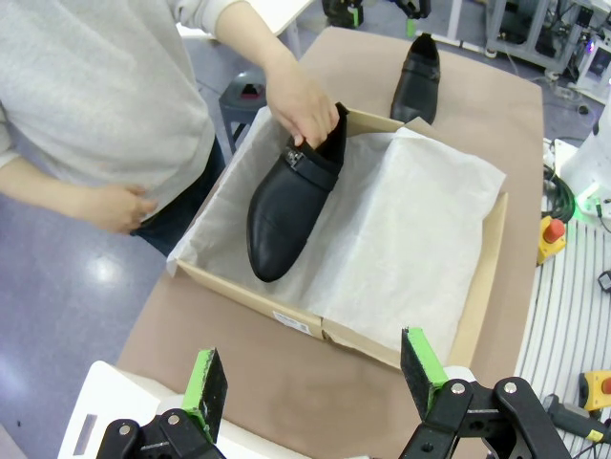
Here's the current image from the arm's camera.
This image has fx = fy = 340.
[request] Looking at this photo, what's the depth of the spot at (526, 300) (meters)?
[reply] 0.469m
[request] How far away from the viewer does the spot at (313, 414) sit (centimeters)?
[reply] 45.2cm
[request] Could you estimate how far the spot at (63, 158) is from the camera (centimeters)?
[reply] 41.3cm
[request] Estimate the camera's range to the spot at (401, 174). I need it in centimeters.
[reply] 44.7cm
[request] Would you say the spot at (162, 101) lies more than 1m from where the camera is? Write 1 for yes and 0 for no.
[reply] 0
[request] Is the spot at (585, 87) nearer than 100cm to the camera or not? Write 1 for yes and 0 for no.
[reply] 0
